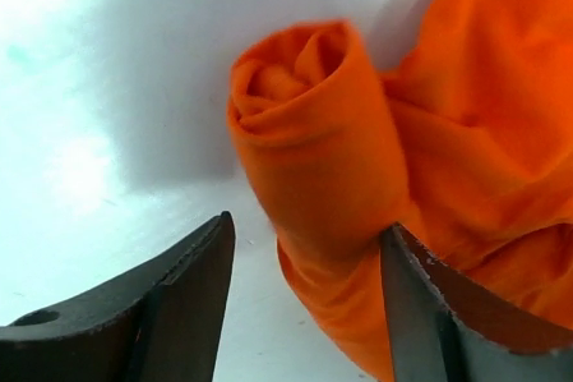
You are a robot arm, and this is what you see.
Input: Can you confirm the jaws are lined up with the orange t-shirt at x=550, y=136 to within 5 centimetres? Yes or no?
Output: No
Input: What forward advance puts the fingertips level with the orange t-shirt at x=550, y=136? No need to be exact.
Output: 1 inch forward.
